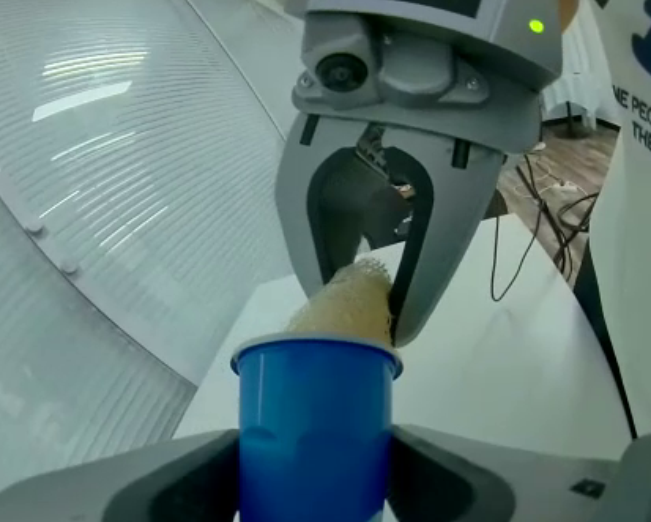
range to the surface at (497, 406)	16.7 cm
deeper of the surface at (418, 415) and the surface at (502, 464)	The surface at (418, 415)
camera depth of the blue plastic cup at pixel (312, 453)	6.5 cm
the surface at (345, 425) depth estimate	7.2 cm
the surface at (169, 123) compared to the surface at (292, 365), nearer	The surface at (292, 365)
